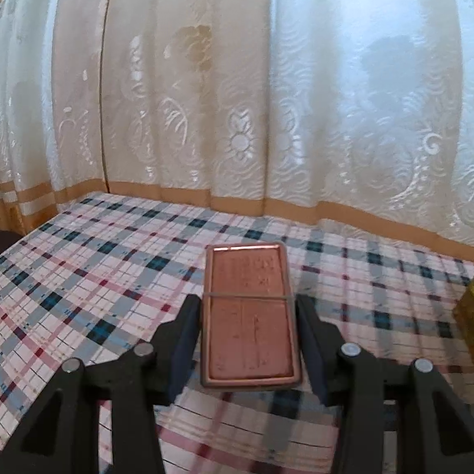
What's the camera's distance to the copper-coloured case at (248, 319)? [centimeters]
10.4
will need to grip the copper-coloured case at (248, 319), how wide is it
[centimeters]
4.0
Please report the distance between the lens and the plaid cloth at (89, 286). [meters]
0.233
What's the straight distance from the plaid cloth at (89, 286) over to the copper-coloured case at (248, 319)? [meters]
0.214
